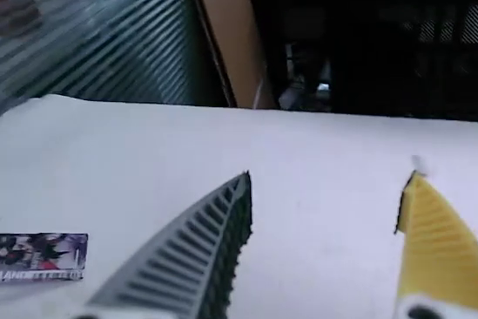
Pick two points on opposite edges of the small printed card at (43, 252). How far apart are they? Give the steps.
Actual size ≈ 4.5 cm
Endpoints: (43, 233), (44, 280)
Size in the image = √((44 - 43)² + (280 - 233)²) = 47 px
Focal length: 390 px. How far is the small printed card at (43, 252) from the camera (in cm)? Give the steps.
Depth = focal length · actual size / size in the image = 390 · 4.5 / 47 = 37.3 cm
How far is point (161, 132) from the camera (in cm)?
54.6
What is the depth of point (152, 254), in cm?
9.1
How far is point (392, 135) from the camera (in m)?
0.512
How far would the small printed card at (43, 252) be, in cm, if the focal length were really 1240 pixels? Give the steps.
Depth = focal length · actual size / size in the image = 1240 · 4.5 / 47 = 118.7 cm
